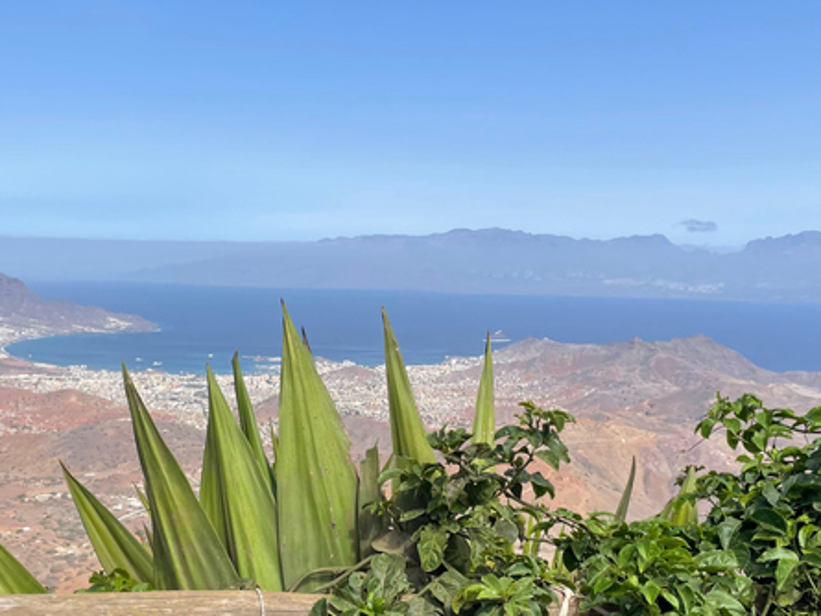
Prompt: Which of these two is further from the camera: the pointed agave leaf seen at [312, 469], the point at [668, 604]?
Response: The pointed agave leaf seen at [312, 469] lies farther out.

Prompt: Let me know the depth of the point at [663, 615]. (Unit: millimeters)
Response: It's 1194 mm away.

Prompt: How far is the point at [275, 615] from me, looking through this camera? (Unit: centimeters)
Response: That's 124 cm.

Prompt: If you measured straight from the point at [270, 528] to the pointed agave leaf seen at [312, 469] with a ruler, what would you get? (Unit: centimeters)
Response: They're about 12 cm apart.

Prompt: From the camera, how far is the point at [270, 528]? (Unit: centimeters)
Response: I'd say 147 cm.

